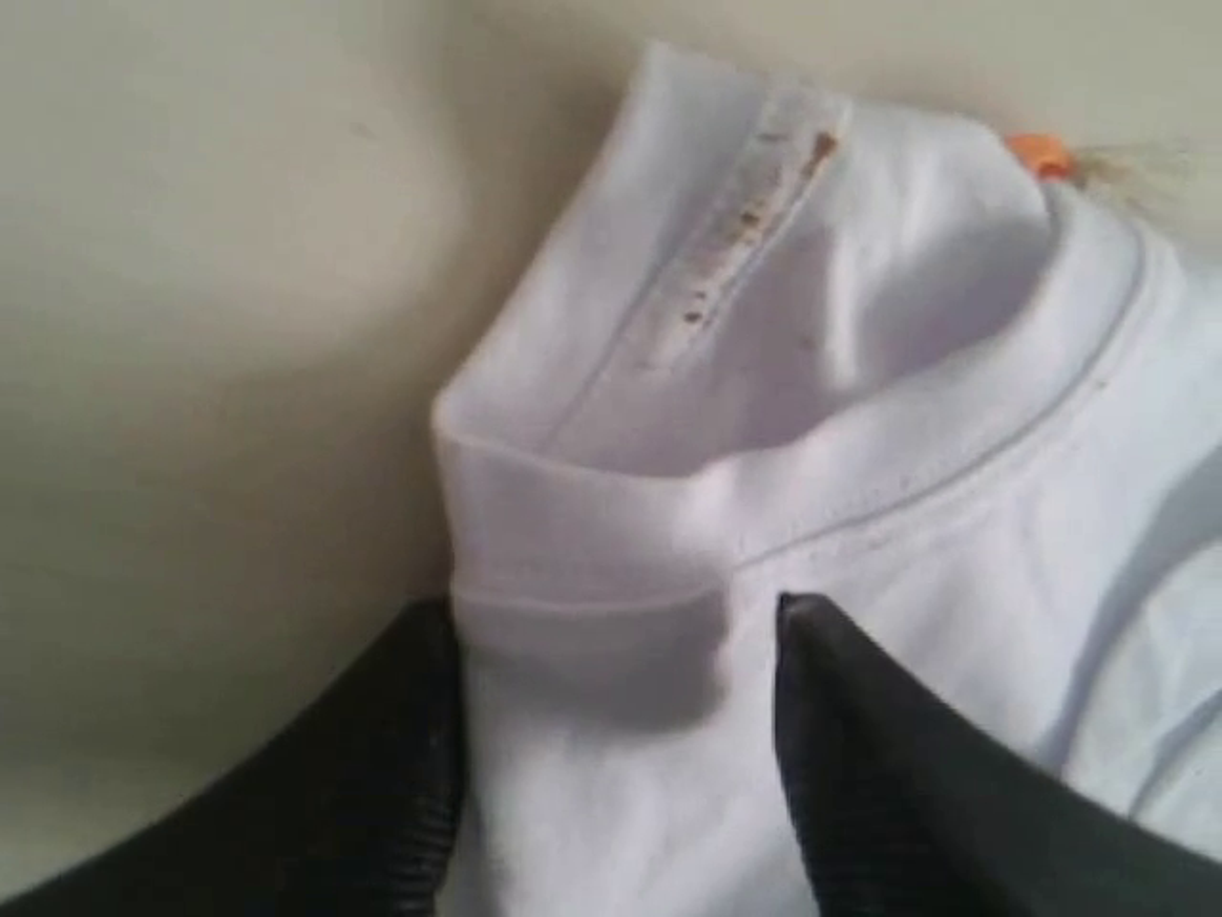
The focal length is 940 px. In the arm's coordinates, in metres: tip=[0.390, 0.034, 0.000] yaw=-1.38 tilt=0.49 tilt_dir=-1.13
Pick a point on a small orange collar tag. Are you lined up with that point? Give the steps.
Small orange collar tag: pixel (1041, 155)
Where the gripper would land: (620, 666)
Gap right in the image ≈ 0.085 m
Gap up in the image ≈ 0.064 m
Image right, in the arm's axes = (cos(yaw), sin(yaw)) = (cos(-1.38), sin(-1.38)) = (0.190, -0.982)
Image up, in the arm's axes = (-sin(yaw), cos(yaw)) = (0.982, 0.190)
Move = gap right × image right + gap up × image up = 0.085 × (0.190, -0.982) + 0.064 × (0.982, 0.190) = (0.079, -0.071) m
Target = tip + move = (0.390, 0.034) + (0.079, -0.071) = (0.469, -0.037) m
Length of the move = √(0.079² + (-0.071)²) = 0.106 m
Lined up (within 0.02 m)? 0.106 ≥ 0.02, so no
